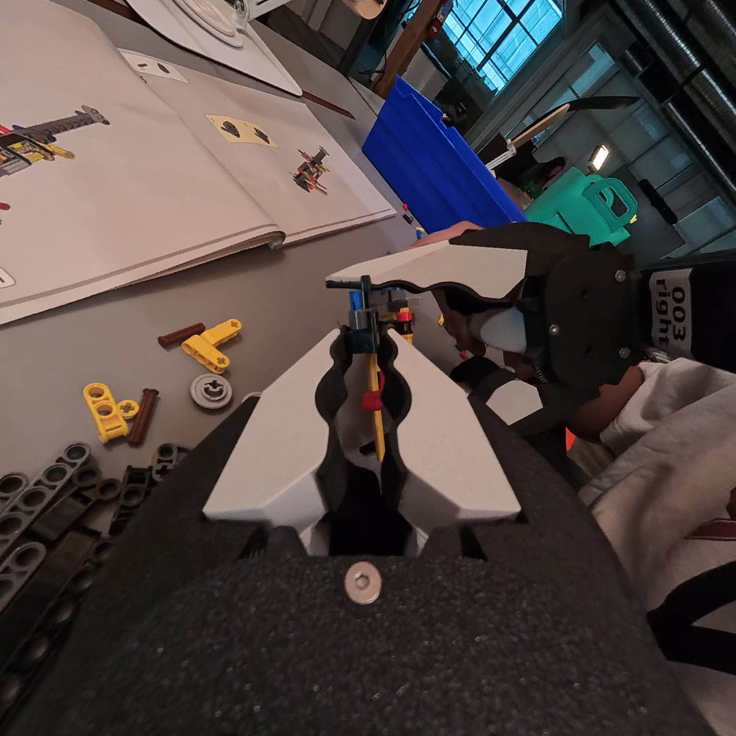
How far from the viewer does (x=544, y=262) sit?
0.156 m

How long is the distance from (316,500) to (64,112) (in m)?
0.256

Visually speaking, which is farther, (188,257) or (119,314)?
(188,257)

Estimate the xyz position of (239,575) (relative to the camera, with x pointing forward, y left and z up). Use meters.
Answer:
(0.050, 0.021, -0.034)

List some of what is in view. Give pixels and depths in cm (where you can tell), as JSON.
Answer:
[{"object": "open instruction booklet", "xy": [159, 179], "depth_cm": 18.9}, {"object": "assembly", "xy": [378, 310]}, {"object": "grey wheel", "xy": [211, 392], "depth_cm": 14.9}, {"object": "blue bin", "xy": [430, 159], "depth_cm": 45.1}, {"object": "yellow axle", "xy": [380, 435]}]

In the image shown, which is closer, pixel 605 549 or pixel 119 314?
pixel 605 549

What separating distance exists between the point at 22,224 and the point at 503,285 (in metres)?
0.223

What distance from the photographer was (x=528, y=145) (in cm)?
348.3

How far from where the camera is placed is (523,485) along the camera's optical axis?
0.069 m

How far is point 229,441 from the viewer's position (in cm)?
8.0

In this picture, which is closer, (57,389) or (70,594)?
(70,594)

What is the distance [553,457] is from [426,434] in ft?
1.019

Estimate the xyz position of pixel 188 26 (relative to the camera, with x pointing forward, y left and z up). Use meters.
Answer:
(0.330, 0.192, 0.365)

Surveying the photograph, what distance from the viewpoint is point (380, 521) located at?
17.4 centimetres

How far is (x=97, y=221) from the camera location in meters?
0.156

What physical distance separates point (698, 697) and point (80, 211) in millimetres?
404

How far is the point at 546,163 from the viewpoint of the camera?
387.4cm

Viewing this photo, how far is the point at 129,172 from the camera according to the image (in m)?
0.179
